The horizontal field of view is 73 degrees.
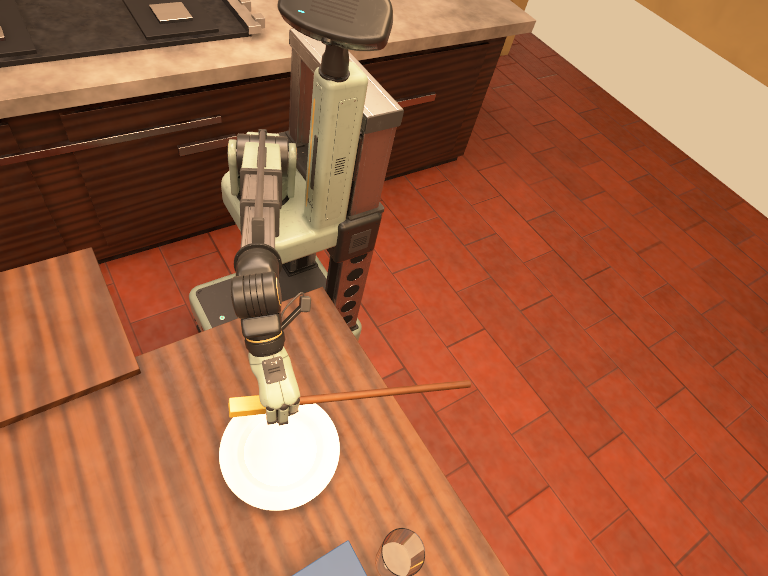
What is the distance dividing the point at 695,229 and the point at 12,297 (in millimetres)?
3551

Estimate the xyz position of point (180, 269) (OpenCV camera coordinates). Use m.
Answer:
(-0.953, -0.087, 2.410)

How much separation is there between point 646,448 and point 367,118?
1.936 metres

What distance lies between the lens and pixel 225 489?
1.074 meters

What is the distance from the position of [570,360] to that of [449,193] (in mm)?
1200

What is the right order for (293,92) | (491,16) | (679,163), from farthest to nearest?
(679,163)
(491,16)
(293,92)

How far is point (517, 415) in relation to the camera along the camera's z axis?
2.257 metres

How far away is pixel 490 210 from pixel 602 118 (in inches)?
62.01

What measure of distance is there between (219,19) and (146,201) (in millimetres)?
792

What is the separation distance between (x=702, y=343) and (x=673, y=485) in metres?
0.873

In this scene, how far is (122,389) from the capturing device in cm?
116.3

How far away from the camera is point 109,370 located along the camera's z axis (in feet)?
3.800

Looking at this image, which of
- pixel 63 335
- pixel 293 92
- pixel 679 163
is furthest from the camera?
pixel 679 163

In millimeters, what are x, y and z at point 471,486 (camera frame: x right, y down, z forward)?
(346, 784, 2032)

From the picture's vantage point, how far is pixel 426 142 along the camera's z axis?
9.566 ft

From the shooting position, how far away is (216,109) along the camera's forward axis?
6.683ft

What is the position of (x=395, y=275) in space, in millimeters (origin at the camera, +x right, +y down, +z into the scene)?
(58, -64, 2616)

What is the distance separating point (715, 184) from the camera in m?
3.630

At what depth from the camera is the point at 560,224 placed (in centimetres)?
307.9

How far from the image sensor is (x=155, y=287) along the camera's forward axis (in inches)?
91.65

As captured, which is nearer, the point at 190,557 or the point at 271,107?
the point at 190,557

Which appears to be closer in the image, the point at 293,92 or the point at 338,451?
the point at 338,451

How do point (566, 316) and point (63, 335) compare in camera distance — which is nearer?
point (63, 335)
